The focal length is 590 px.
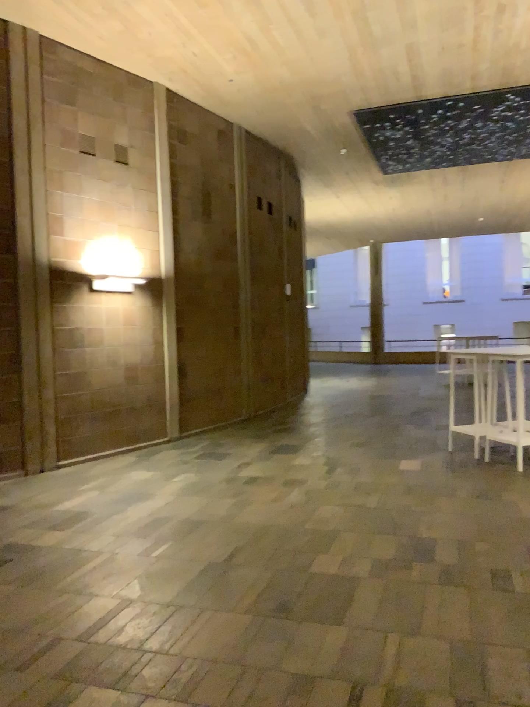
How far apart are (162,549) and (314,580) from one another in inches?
43.5

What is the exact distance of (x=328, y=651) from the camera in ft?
8.68

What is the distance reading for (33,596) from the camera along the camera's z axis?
3328mm

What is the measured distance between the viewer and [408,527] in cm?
419

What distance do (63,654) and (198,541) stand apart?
144 cm

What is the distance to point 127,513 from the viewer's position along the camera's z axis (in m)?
4.71

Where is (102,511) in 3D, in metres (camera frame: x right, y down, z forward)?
(-1.32, 1.35, 4.81)

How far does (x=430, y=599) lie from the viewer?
311 centimetres

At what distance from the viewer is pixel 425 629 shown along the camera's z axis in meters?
2.81

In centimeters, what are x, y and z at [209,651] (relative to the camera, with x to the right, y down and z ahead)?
(-25, 139, 268)

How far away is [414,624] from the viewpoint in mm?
2859

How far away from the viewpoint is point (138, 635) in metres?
2.85

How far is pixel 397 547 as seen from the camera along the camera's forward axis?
12.6ft

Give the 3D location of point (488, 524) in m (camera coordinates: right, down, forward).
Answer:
(1.60, 1.27, 4.19)
